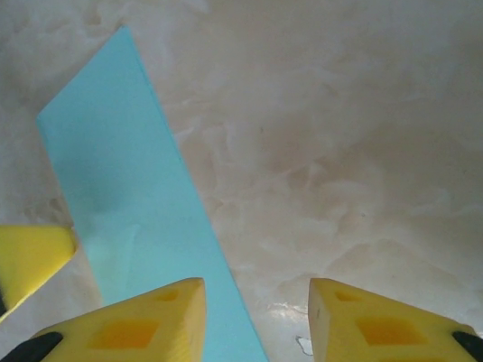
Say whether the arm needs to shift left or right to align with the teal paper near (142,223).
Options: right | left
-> left
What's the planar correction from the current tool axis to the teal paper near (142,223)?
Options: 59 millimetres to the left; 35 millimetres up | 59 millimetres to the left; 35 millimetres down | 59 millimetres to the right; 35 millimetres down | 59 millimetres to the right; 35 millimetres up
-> 59 millimetres to the left; 35 millimetres down
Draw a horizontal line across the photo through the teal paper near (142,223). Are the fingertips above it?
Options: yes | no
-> no
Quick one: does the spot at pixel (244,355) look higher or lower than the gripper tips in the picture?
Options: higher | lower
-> lower
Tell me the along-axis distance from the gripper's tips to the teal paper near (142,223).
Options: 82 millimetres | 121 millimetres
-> 82 millimetres
